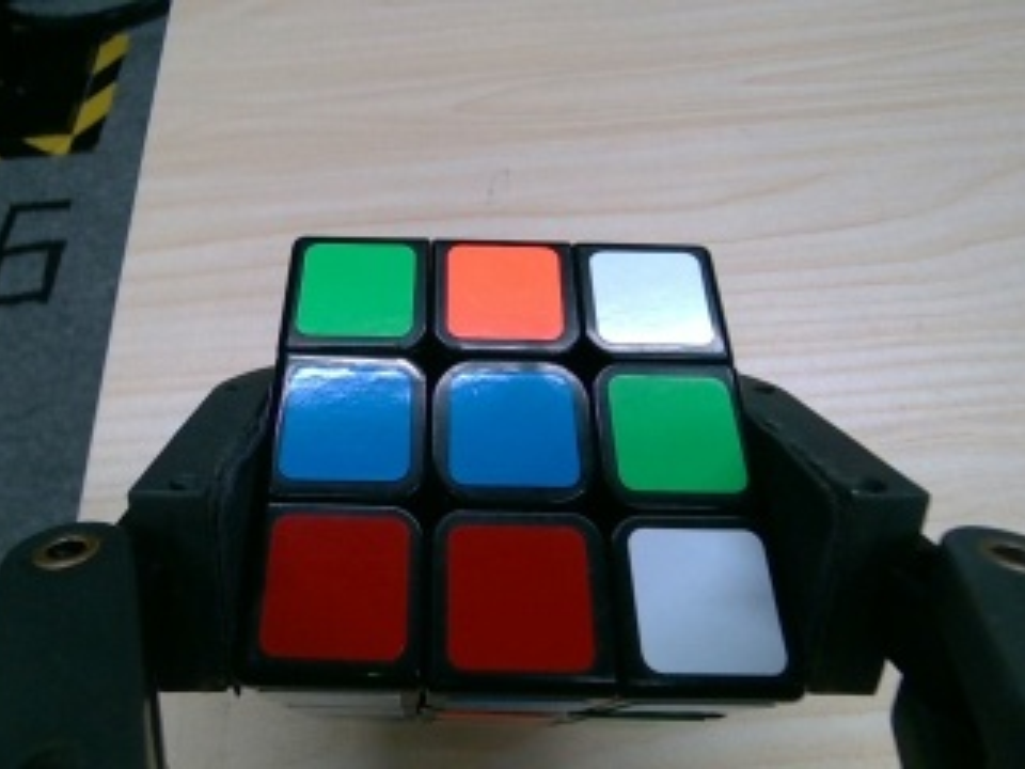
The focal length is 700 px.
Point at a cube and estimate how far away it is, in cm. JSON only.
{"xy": [510, 459], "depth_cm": 7.9}
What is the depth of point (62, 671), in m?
0.052
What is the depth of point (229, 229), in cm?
20.5
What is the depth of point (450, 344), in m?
0.086
